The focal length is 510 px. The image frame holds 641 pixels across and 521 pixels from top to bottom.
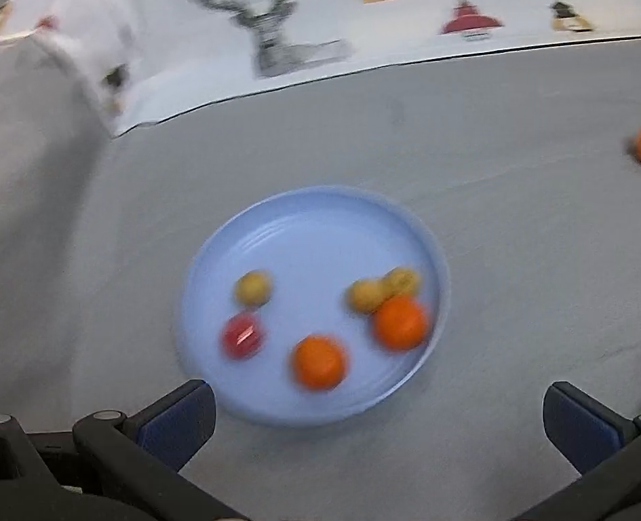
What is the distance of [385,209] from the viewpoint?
0.408m

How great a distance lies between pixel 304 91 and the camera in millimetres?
559

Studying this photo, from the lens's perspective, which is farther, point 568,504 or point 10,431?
point 10,431

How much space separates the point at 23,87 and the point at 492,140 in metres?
0.471

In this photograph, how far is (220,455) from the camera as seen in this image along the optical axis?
33.2cm

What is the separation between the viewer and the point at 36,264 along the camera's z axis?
0.391 m

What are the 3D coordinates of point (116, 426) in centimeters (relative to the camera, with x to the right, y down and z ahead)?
(-4.4, 3.4, 9.7)

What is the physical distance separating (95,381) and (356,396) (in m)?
0.211

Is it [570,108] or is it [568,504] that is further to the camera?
[570,108]

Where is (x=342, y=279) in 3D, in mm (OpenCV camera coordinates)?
(17, 15, 396)

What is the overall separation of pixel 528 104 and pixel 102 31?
516 millimetres

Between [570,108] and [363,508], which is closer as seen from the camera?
[363,508]

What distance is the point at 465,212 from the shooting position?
421 millimetres

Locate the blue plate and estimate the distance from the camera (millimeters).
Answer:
(432, 259), 375 millimeters

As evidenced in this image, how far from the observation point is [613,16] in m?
0.557

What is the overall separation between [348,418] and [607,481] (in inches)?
10.96

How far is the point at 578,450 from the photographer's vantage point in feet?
0.349

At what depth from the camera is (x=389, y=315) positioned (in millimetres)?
347
